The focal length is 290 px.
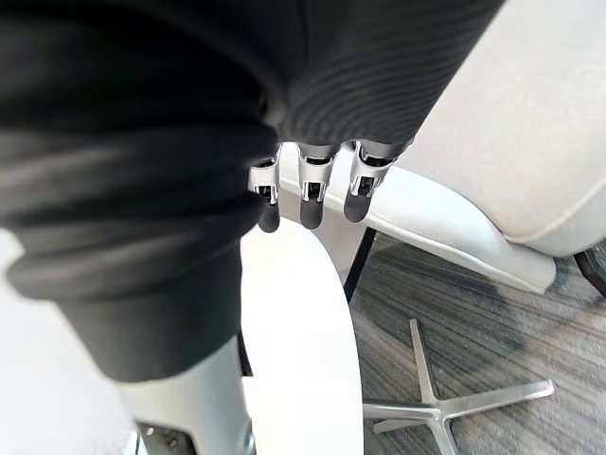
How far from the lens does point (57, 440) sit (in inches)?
8.01

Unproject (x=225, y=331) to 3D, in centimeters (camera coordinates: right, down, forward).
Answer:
(-1.6, 2.1, 6.6)

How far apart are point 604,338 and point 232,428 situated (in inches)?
28.31

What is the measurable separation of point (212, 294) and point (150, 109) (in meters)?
0.035

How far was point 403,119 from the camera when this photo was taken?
0.072 meters

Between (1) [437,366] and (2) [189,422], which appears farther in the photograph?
(1) [437,366]

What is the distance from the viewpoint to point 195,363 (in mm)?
63

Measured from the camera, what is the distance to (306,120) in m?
0.068

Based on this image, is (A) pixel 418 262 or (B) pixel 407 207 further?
(A) pixel 418 262

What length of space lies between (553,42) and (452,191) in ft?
0.610

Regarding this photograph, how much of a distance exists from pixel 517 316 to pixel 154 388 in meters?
0.774

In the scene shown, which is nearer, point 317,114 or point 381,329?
point 317,114

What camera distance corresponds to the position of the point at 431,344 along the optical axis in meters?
0.767

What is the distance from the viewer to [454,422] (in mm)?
670

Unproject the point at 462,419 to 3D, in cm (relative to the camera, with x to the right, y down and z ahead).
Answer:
(38.6, 40.9, 65.8)

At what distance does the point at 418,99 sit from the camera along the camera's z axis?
0.064 m

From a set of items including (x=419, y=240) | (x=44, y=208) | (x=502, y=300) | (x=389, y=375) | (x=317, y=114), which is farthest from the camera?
(x=389, y=375)

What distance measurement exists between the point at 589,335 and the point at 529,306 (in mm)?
105

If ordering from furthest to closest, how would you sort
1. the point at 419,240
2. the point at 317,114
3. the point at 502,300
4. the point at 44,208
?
1. the point at 502,300
2. the point at 419,240
3. the point at 317,114
4. the point at 44,208

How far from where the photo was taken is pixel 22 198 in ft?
0.134

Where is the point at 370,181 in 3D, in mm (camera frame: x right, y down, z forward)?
(34, -26, 128)

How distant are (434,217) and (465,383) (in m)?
0.548

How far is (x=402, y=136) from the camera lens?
8.1cm
